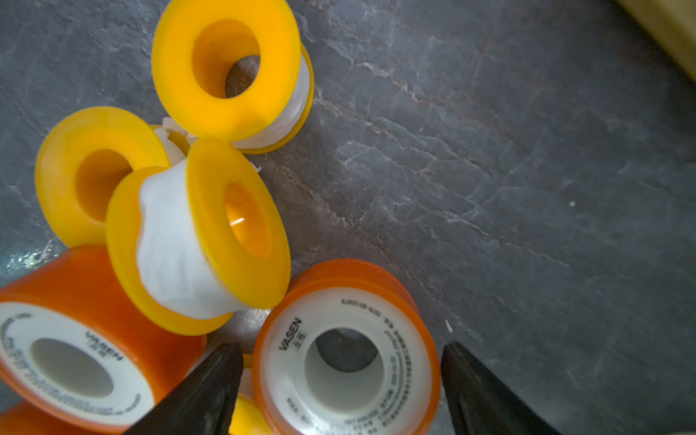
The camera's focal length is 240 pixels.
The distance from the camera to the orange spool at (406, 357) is 3.6in.
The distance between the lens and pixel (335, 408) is 3.8in.
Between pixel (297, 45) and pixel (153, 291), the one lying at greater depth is pixel (297, 45).
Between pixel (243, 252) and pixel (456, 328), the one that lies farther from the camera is pixel (456, 328).
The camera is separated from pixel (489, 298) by 4.3in.
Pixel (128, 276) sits 2.5in from the camera.
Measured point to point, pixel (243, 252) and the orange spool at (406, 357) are 2.7in apart.
